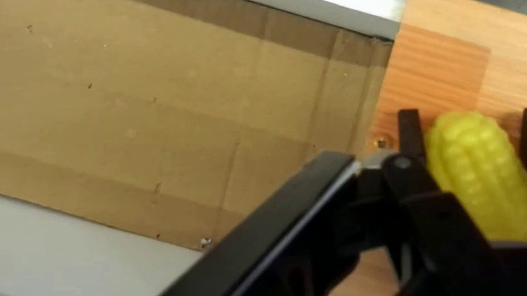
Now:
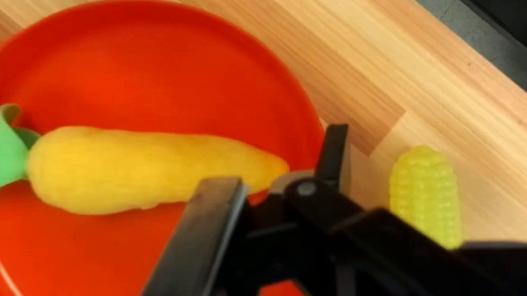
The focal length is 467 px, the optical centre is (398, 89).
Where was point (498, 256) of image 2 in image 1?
on the gripper
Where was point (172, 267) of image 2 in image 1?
on the gripper
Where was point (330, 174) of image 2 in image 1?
on the gripper
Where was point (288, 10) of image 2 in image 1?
out of view
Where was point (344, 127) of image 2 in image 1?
on the gripper
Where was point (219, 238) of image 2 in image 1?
on the gripper
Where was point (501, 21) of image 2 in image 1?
out of view
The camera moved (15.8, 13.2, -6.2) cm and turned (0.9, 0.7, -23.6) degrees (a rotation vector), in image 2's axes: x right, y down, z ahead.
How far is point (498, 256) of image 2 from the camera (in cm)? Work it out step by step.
Same point in image 1: it moves with the camera, so can't triangulate
Estimated depth ≈ 9.0 cm
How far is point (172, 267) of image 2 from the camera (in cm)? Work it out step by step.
Same point in image 1: it moves with the camera, so can't triangulate
Estimated depth ≈ 8.4 cm
